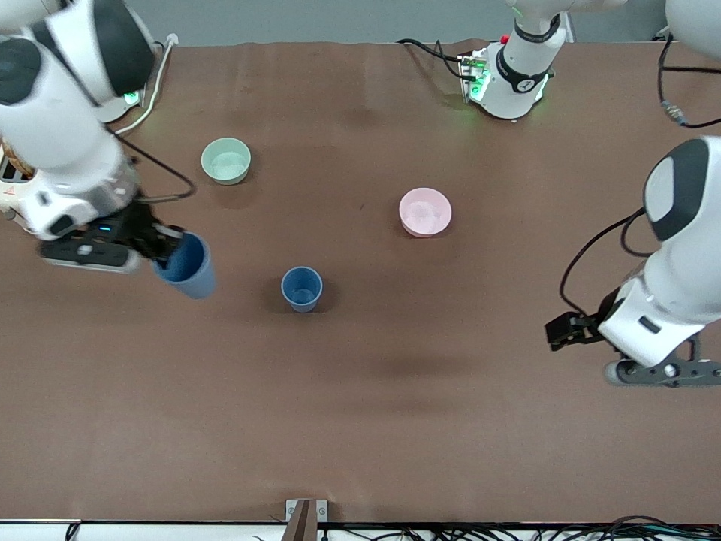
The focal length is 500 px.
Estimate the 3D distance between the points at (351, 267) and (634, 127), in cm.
82.9
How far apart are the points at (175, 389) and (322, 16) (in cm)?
213.9
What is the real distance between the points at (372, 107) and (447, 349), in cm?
65.2
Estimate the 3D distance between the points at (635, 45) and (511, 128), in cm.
47.3
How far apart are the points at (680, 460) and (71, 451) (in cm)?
122.1
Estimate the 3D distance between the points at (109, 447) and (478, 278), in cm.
87.6
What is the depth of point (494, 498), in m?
0.966
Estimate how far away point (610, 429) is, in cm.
100.9
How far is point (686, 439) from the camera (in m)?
0.998
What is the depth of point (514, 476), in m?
0.978
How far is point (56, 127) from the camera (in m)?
0.451
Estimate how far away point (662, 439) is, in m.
0.997
